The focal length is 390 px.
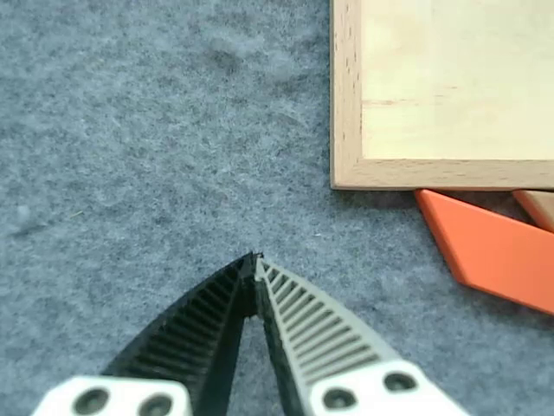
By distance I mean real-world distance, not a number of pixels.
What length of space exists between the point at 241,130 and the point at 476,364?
0.114 meters

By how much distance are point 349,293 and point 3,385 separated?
0.398ft

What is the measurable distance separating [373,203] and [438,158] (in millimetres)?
27

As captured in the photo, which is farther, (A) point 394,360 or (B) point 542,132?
(B) point 542,132

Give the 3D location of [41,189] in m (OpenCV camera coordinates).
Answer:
(-0.082, -0.006, 0.136)

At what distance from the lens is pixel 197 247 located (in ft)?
0.443

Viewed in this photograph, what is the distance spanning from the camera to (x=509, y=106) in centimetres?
13.7

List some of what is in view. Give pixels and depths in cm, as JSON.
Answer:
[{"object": "orange parallelogram", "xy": [494, 252], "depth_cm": 12.6}]

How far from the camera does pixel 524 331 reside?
0.134m

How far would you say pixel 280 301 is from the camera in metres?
0.103

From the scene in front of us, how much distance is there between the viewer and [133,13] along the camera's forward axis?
14.0cm

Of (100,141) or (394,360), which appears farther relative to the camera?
(100,141)

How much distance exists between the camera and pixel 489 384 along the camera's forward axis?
13.3 cm

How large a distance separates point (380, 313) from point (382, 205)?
0.037 meters

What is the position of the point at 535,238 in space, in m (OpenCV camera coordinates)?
(0.083, 0.010, 0.126)

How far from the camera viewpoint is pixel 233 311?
105 millimetres

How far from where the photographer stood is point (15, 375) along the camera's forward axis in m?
0.132
